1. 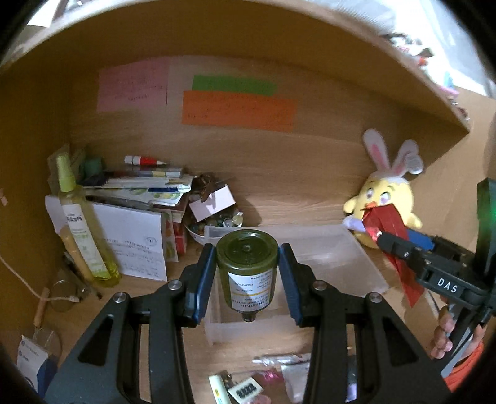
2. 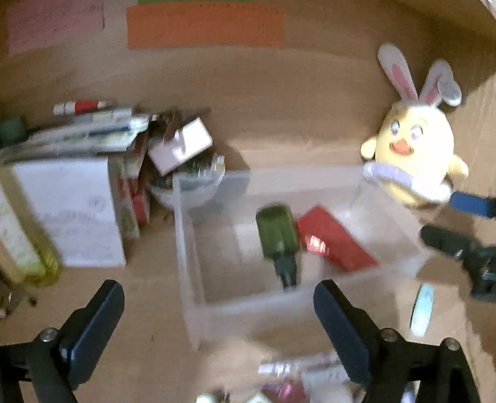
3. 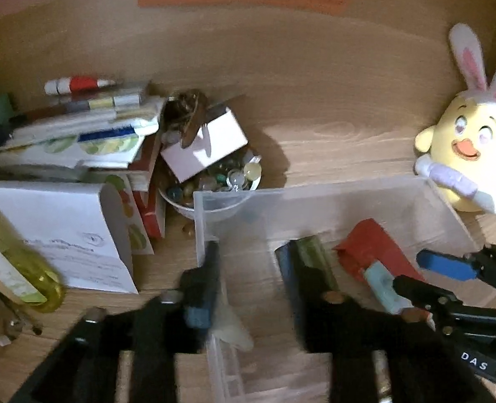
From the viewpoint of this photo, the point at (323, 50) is 23.6 cm away.
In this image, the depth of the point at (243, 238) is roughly 25.8 cm.
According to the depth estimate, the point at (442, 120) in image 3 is 29.8 cm from the camera.
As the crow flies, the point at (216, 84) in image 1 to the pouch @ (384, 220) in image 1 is 31.9 cm.
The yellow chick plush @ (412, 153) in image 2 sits 33.1 cm from the camera.
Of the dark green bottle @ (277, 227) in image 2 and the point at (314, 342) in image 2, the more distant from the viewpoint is the dark green bottle @ (277, 227) in image 2.
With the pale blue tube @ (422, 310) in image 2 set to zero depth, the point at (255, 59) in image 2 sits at 9.5 cm.
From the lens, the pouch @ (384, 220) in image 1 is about 17.1 cm away.
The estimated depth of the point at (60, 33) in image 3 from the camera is 16.1 cm.
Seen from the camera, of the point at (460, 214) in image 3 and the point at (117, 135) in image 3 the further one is the point at (460, 214) in image 3.
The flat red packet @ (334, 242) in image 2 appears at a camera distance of 28.3 cm.
